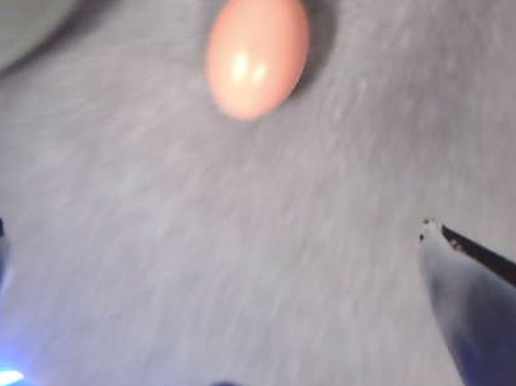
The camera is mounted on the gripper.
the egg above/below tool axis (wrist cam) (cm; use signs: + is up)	0.9
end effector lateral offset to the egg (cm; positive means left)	-1.7
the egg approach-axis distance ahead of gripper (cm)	12.5
